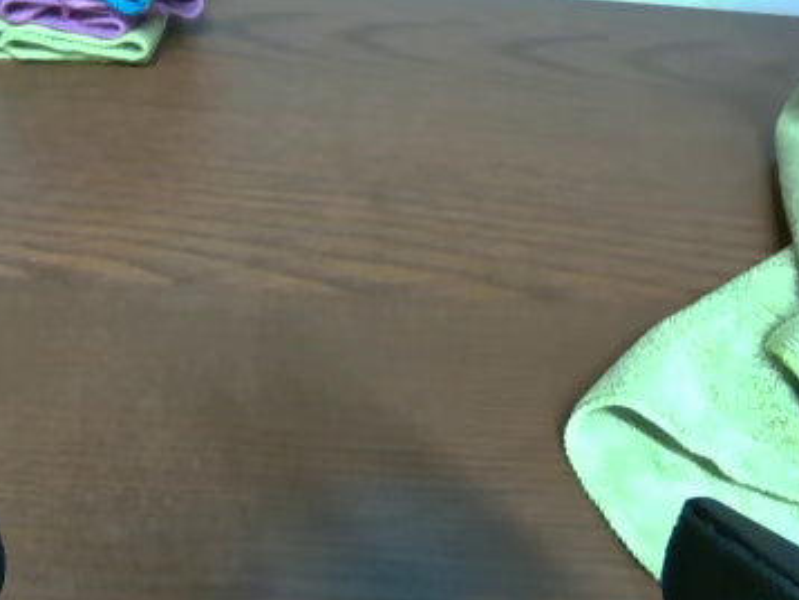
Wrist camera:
Input: Where is the cloth @ (5, 41) relative to my fingertips, in my own frame?
Output: 0.194 m left, 0.008 m up and 0.381 m forward in the gripper frame.
